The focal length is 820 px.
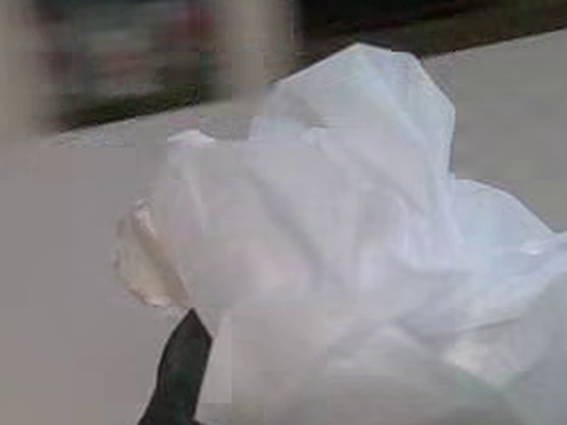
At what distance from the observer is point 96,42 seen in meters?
0.954

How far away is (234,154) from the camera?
0.080m

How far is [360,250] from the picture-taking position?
72 mm

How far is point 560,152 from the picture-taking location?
0.407 metres

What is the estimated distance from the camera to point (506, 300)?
0.231ft

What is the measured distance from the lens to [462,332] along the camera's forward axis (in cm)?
6.8

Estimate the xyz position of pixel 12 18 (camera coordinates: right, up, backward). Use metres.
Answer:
(-0.299, 0.212, -0.878)

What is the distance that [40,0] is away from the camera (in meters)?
0.887

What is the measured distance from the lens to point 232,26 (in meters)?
0.973

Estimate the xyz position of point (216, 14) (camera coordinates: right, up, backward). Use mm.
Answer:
(-82, 231, -968)

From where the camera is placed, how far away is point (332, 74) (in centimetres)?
9.6

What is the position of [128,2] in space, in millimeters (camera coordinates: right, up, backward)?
(-183, 243, -948)
